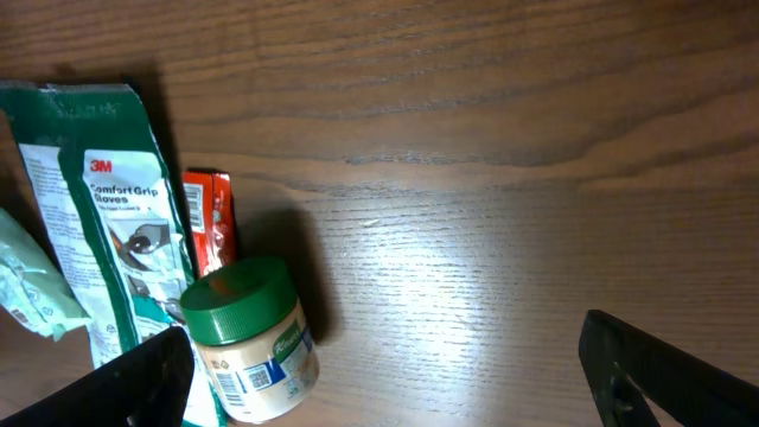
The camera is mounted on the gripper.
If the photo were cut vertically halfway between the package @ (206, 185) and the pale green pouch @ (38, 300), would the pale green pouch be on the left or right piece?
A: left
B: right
A
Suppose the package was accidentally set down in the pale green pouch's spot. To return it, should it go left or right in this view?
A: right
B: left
A
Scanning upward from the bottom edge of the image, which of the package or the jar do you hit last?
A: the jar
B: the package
B
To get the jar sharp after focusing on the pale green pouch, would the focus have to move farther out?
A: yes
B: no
B
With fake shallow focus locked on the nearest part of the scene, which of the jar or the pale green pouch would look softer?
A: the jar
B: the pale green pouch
B
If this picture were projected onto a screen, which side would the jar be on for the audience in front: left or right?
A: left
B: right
A
